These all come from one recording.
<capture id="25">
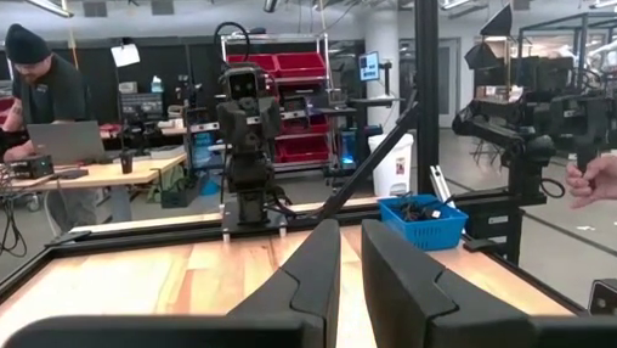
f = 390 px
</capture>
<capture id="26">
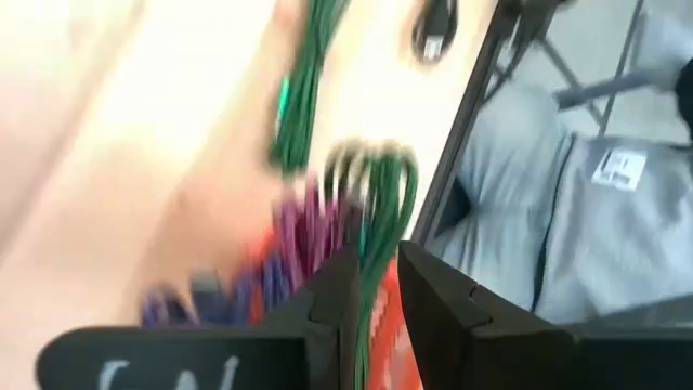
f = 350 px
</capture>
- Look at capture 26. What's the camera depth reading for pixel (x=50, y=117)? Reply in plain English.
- Its depth is about 0.148 m.
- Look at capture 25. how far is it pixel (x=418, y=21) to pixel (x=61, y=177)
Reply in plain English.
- Just about 1.721 m.
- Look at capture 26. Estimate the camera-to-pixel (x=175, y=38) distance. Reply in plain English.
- Pixel (x=175, y=38) sits about 0.171 m away.
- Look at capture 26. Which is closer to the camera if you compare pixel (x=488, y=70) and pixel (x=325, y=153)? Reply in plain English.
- Pixel (x=325, y=153) is closer to the camera.
